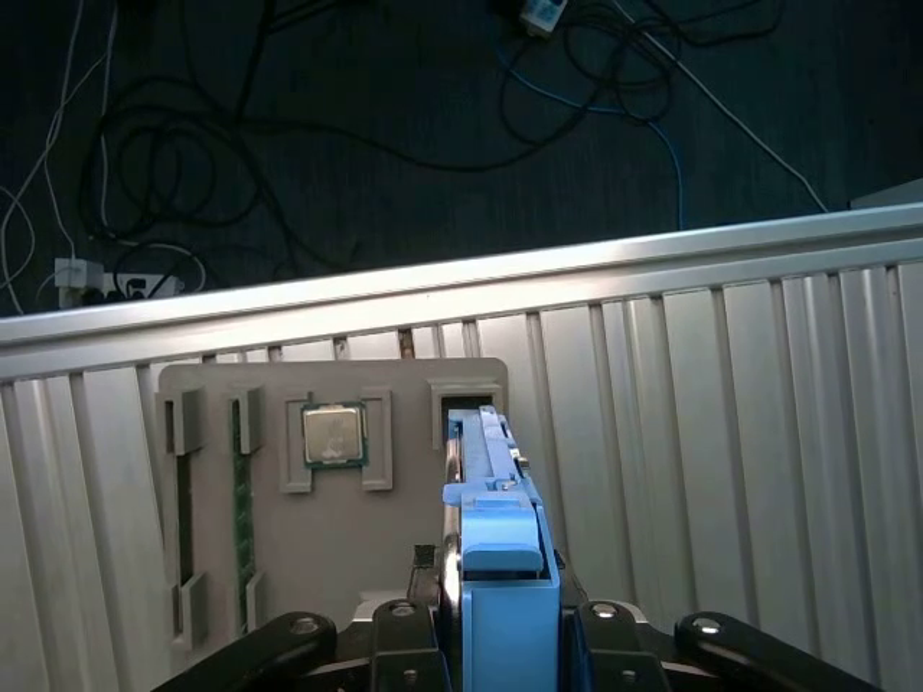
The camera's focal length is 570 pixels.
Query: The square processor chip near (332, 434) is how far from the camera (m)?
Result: 0.330 meters, roughly.
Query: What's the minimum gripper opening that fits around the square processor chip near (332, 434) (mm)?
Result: Close to 35 millimeters.
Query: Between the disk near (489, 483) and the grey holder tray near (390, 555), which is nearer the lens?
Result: The nearer one is the disk.
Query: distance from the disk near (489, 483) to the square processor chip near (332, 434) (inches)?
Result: Roughly 7.9 inches.
